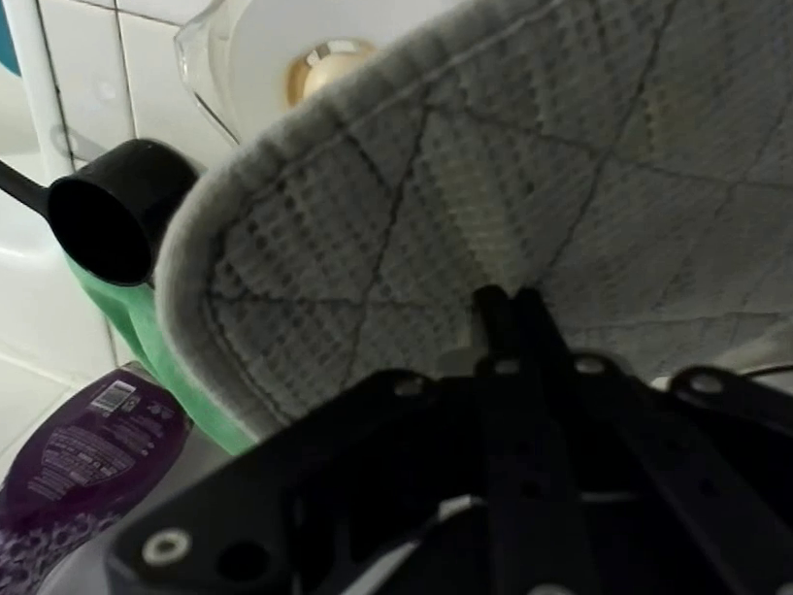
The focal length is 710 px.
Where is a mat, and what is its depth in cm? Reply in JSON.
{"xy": [536, 148], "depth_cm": 14.1}
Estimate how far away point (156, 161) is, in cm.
42.8
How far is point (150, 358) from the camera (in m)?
0.53
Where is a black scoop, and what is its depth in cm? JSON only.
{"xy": [114, 211], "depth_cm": 44.0}
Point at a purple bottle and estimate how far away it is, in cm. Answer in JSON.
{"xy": [88, 459], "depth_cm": 50.2}
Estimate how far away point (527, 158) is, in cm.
14.2
